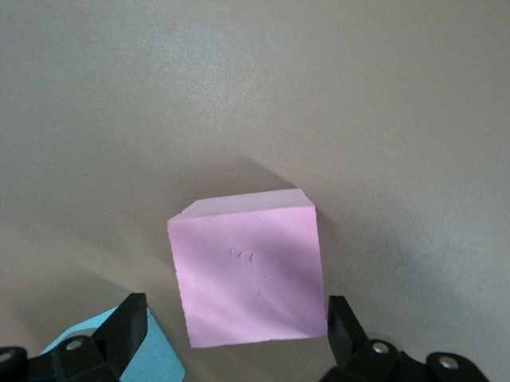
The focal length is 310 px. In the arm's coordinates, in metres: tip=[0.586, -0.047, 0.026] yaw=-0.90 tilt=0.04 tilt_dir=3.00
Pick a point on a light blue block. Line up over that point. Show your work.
Light blue block: pixel (154, 362)
Where the gripper would land: (238, 311)
Error right in the picture ≈ -0.054 m
Error up in the picture ≈ -0.043 m
Picture right, in the arm's axes = (cos(yaw), sin(yaw)) = (cos(-0.90), sin(-0.90)) = (0.622, -0.783)
Picture up, in the arm's axes = (-sin(yaw), cos(yaw)) = (0.783, 0.622)
Move = error right · picture right + error up · picture up = -0.054 · (0.622, -0.783) + (-0.043) · (0.783, 0.622) = (-0.067, 0.016) m
Goal = tip + move = (0.586, -0.047) + (-0.067, 0.016) = (0.519, -0.031) m
Distance to move = √((-0.067)² + 0.016²) = 0.069 m
Lined up to begin with (within 0.02 m)? 0.069 ≥ 0.02, so no
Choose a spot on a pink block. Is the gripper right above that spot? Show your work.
Pink block: pixel (247, 252)
Where the gripper would land: (238, 311)
Error right in the picture ≈ 0.007 m
Error up in the picture ≈ 0.041 m
Picture right, in the arm's axes = (cos(yaw), sin(yaw)) = (cos(-0.90), sin(-0.90)) = (0.622, -0.783)
Picture up, in the arm's axes = (-sin(yaw), cos(yaw)) = (0.783, 0.622)
Move = error right · picture right + error up · picture up = 0.007 · (0.622, -0.783) + 0.041 · (0.783, 0.622) = (0.036, 0.020) m
Goal = tip + move = (0.586, -0.047) + (0.036, 0.020) = (0.622, -0.027) m
Distance to move = √(0.036² + 0.020²) = 0.041 m
Lined up (within 0.02 m)? 0.041 ≥ 0.02, so no
